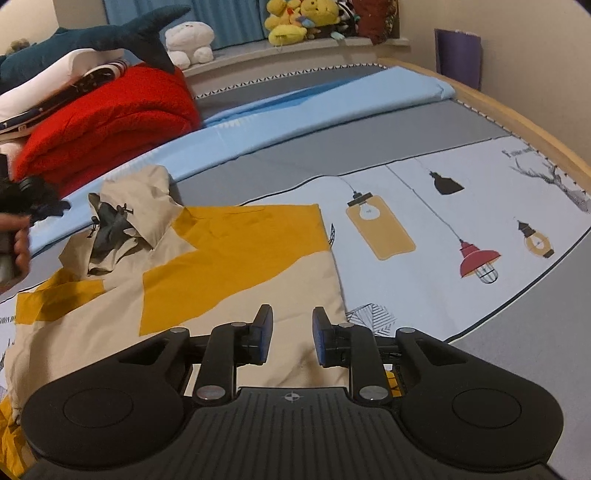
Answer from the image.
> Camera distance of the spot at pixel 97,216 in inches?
Looks like 17.2 inches.
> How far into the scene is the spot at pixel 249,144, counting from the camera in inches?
About 23.0 inches from the camera.
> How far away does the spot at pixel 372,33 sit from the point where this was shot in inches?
The camera is 36.6 inches from the spot at pixel 372,33.
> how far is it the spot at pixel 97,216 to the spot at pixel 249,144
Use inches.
approx 14.2 inches
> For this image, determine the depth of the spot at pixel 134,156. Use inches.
23.7 inches, roughly.
